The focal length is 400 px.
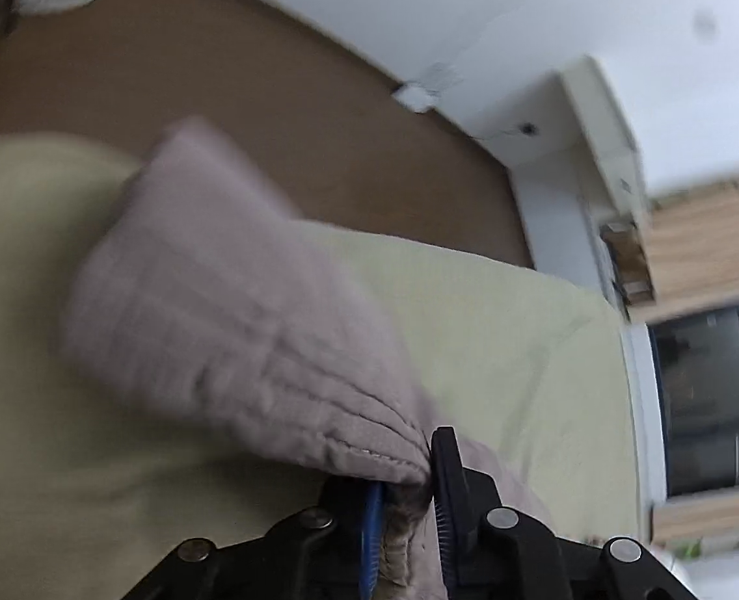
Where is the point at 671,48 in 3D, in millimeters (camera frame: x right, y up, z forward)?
(1236, 1167, 1098)

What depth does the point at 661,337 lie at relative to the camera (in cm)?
259.9

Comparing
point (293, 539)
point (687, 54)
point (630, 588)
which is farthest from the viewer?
point (687, 54)

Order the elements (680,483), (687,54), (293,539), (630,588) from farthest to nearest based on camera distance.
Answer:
1. (680,483)
2. (687,54)
3. (293,539)
4. (630,588)

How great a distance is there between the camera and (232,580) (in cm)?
6.0

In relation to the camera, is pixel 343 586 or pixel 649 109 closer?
pixel 343 586

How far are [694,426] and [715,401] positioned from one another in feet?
0.941

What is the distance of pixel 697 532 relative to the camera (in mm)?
2101

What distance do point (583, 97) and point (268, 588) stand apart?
6.161 feet

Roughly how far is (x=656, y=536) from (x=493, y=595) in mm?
3863

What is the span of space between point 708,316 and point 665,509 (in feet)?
5.560

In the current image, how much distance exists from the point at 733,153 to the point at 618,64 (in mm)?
1000

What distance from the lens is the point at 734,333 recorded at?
7.157 ft

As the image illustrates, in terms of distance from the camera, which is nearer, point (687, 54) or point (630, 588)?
point (630, 588)

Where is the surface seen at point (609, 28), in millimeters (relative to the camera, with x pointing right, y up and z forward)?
(905, 1151, 1119)

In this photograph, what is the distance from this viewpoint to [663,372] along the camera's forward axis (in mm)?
2583

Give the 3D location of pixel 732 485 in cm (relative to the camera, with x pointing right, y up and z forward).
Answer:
(308.8, -150.9, 206.2)

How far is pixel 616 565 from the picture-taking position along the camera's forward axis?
52 mm

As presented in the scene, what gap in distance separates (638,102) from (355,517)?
7.213 ft

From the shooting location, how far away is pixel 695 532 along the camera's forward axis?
211.2 cm

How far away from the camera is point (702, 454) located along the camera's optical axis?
2.290 metres

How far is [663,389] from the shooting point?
257.7 centimetres
